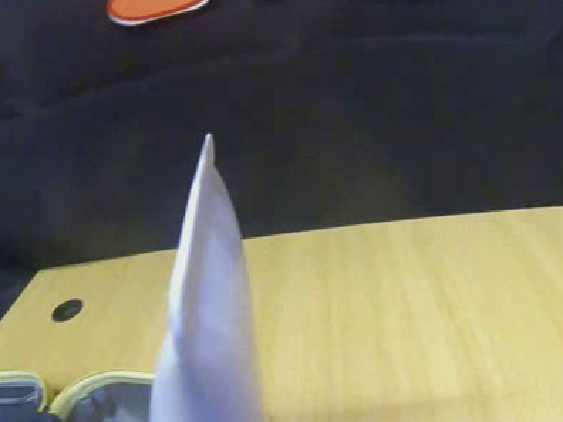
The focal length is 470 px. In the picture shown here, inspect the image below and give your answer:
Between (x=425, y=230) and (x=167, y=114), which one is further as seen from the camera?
(x=425, y=230)

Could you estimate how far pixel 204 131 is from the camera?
1.808ft

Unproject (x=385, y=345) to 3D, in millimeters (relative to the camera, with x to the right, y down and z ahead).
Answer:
(114, 156, 457)

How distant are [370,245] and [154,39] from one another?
1.340 ft

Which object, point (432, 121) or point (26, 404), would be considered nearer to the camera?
point (26, 404)

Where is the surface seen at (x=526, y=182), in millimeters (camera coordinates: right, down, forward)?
(351, -64, 592)

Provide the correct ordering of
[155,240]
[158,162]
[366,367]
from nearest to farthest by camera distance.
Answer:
[366,367], [158,162], [155,240]

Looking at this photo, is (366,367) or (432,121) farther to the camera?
(432,121)

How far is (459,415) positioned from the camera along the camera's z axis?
1.169 feet

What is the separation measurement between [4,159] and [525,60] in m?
0.688

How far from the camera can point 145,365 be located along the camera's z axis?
0.492 metres

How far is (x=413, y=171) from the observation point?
58.9cm

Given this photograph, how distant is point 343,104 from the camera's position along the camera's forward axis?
0.528 metres

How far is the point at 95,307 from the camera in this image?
0.622 meters

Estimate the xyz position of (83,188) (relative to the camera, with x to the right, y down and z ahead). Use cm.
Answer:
(-27.2, -4.5, 59.8)

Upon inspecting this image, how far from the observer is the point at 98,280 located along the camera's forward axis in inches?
27.09

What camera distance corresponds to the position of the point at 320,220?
64.6 cm

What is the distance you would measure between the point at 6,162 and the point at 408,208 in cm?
56.4

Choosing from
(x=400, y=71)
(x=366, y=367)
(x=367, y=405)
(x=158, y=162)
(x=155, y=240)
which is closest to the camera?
(x=367, y=405)

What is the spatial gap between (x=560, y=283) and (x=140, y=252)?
0.600 m

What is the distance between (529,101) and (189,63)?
1.355ft

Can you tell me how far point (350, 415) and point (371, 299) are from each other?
0.181m

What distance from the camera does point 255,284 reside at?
0.595 metres
